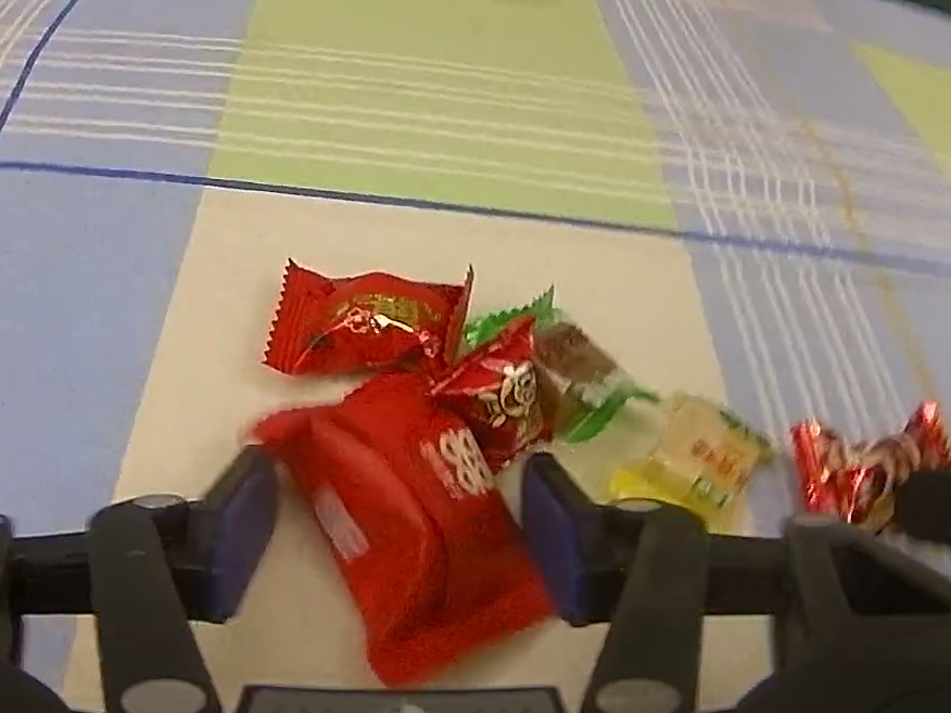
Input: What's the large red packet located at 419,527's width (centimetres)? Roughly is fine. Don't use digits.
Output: Three centimetres.
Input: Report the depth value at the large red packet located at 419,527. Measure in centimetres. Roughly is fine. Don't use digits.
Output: Fourteen centimetres.
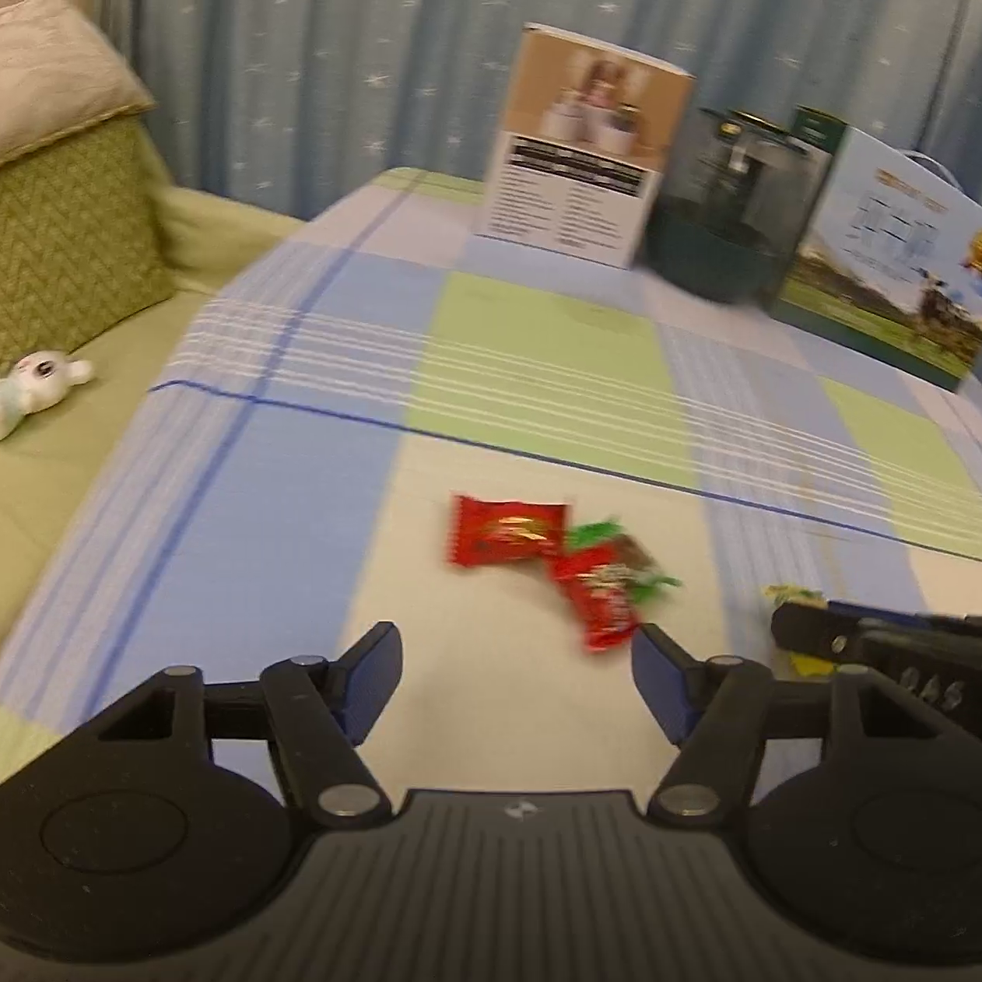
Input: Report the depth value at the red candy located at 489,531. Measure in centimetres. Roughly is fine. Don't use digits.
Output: Twenty-two centimetres.
